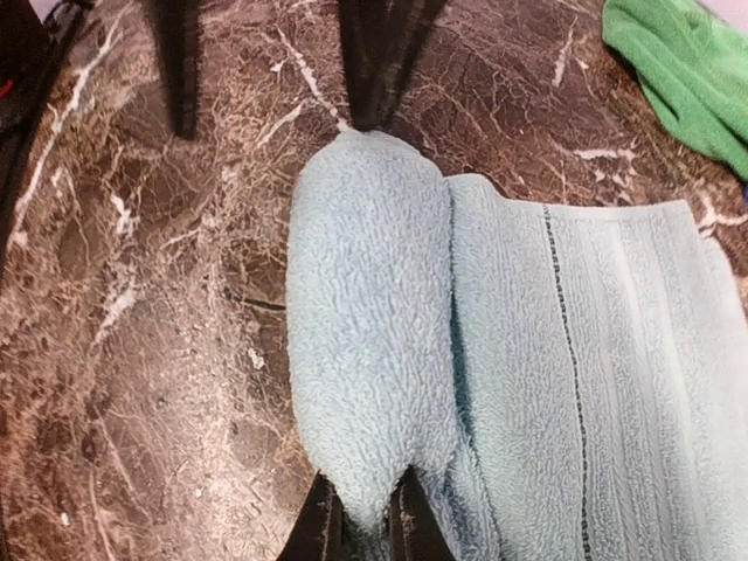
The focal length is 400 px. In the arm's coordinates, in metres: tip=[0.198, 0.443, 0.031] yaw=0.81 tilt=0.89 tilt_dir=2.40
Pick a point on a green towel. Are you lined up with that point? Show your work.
Green towel: pixel (681, 87)
Spot straight below the gripper: (366, 479)
Offset right in the picture ≈ 0.180 m
Offset up in the picture ≈ 0.172 m
Picture right, in the arm's axes = (cos(yaw), sin(yaw)) = (cos(0.81), sin(0.81)) = (0.689, 0.724)
Picture up, in the arm's axes = (-sin(yaw), cos(yaw)) = (-0.724, 0.689)
Move = offset right × picture right + offset up × picture up = 0.180 × (0.689, 0.724) + 0.172 × (-0.724, 0.689) = (-0.001, 0.249) m
New position = tip + move = (0.198, 0.443) + (-0.001, 0.249) = (0.197, 0.692) m
Distance to move = √((-0.001)² + 0.249²) = 0.249 m
Lined up (within 0.02 m)? 0.249 ≥ 0.02, so no
